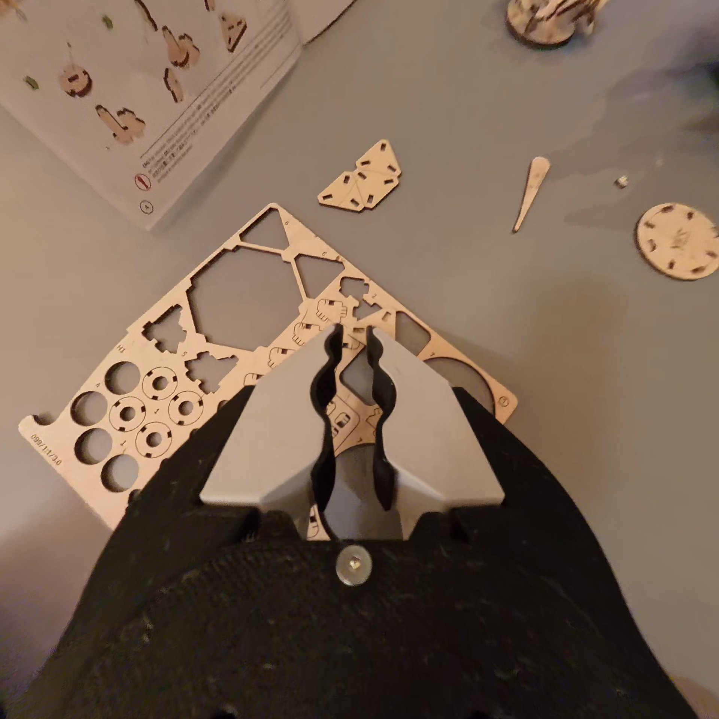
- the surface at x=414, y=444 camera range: 7.6 cm
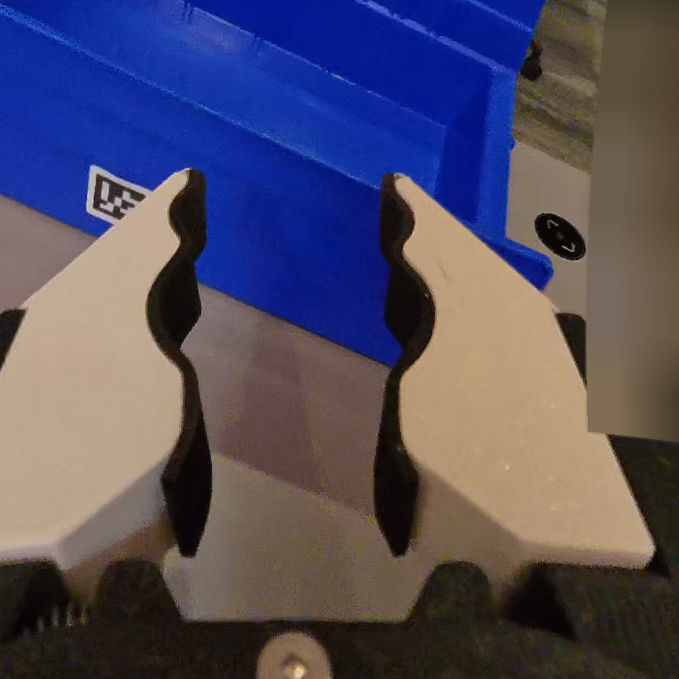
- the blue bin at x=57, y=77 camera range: 18.1 cm
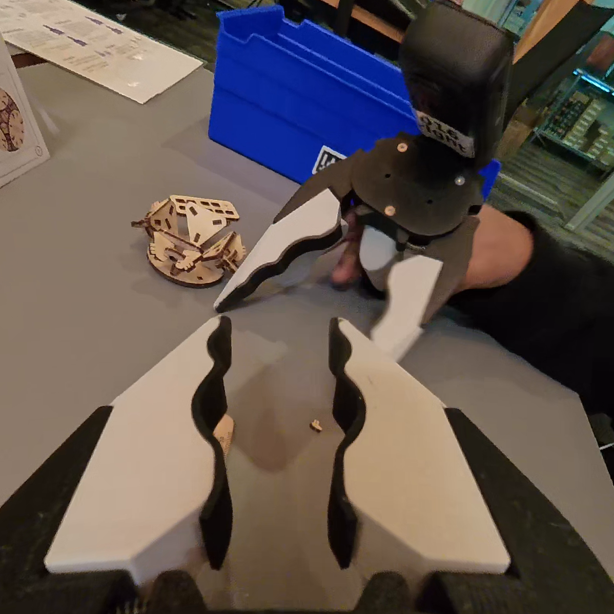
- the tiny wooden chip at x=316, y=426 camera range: 22.4 cm
